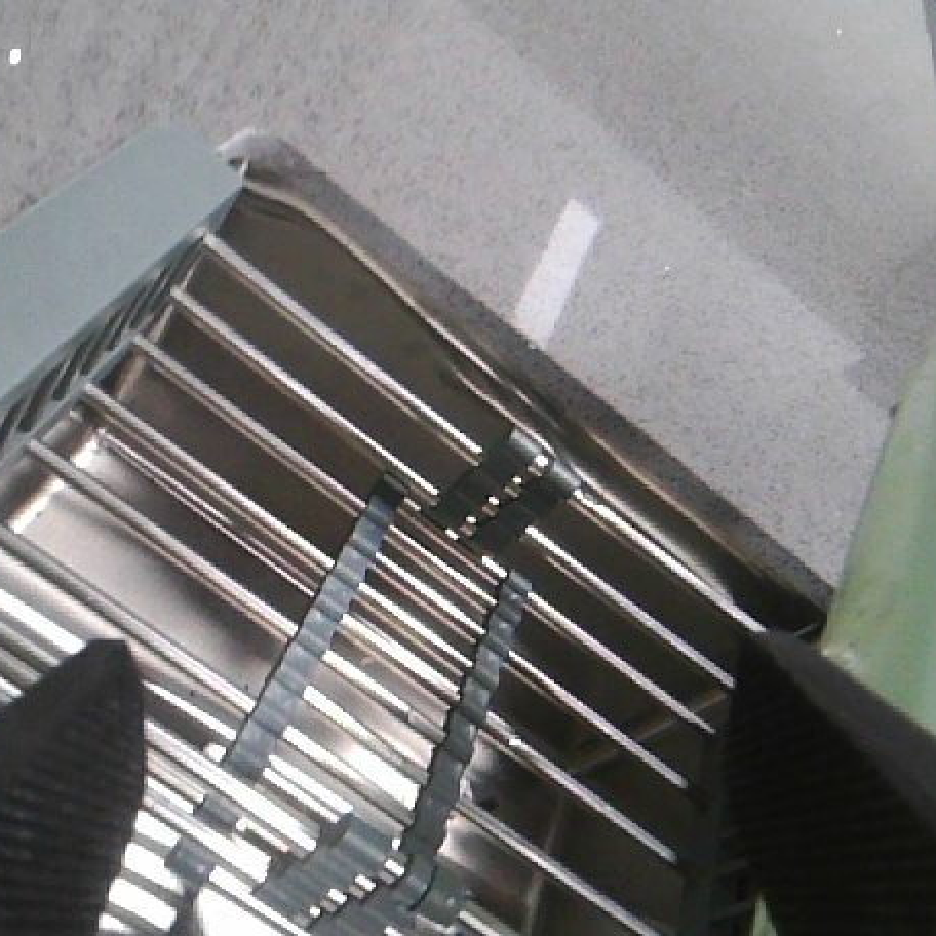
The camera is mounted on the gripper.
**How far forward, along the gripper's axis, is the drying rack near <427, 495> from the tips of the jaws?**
Approx. 303 millimeters.

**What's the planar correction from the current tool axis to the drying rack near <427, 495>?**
2 millimeters left and 107 millimeters down.

